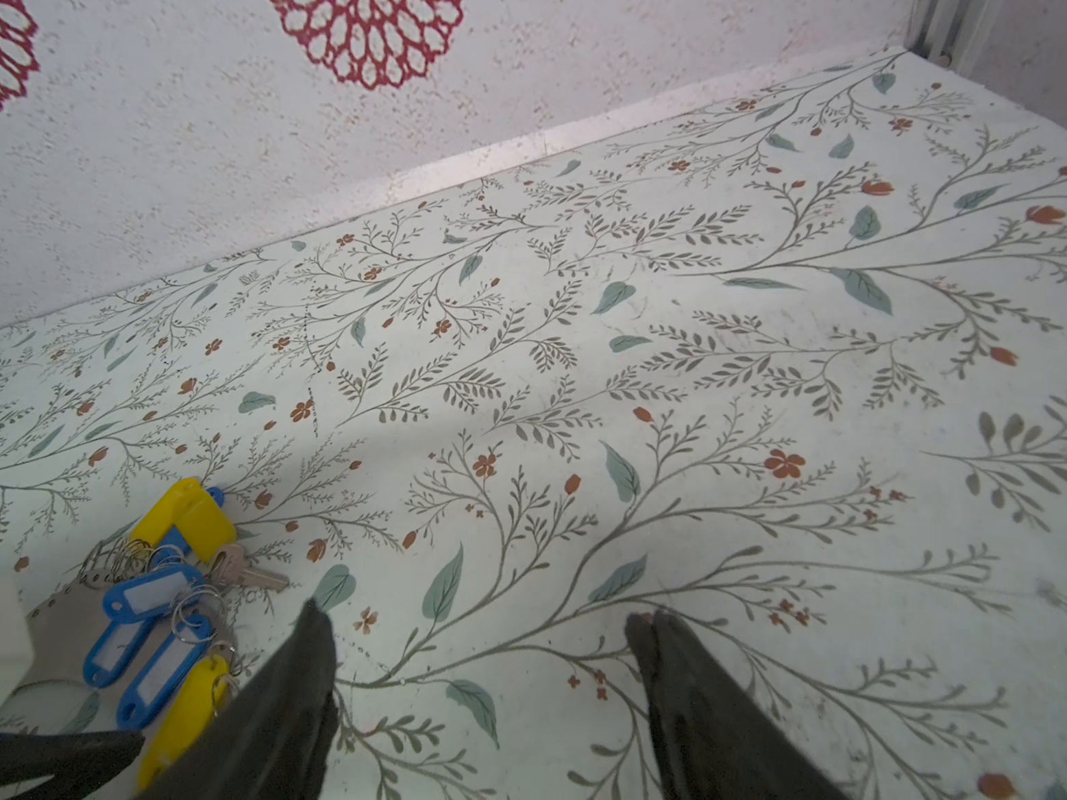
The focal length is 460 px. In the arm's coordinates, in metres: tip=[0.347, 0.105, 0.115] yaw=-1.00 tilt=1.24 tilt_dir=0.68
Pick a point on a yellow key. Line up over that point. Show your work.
Yellow key: at (203, 692)
Where the gripper would land: (577, 725)
Error right in the picture ≈ -0.162 m
Error up in the picture ≈ 0.017 m
Picture right, in the arm's axes = (cos(yaw), sin(yaw)) = (cos(-1.00), sin(-1.00)) = (0.540, -0.841)
Picture up, in the arm's axes = (-sin(yaw), cos(yaw)) = (0.841, 0.540)
Move = error right * picture right + error up * picture up = -0.162 * (0.540, -0.841) + 0.017 * (0.841, 0.540) = (-0.073, 0.145) m
Goal = tip + move = (0.347, 0.105) + (-0.073, 0.145) = (0.274, 0.250) m
Length of the move = sqrt((-0.073)^2 + 0.145^2) = 0.162 m
Lined up already (within 0.02 m)? 0.162 >= 0.02, so no
